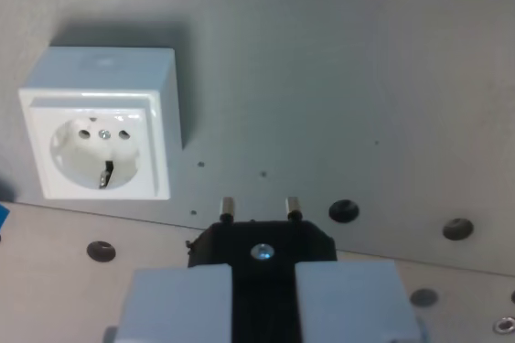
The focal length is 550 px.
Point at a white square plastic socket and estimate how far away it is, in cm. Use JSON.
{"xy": [100, 105], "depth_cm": 23.8}
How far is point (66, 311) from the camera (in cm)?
37.8
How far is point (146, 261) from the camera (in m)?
0.35
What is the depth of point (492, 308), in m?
0.37
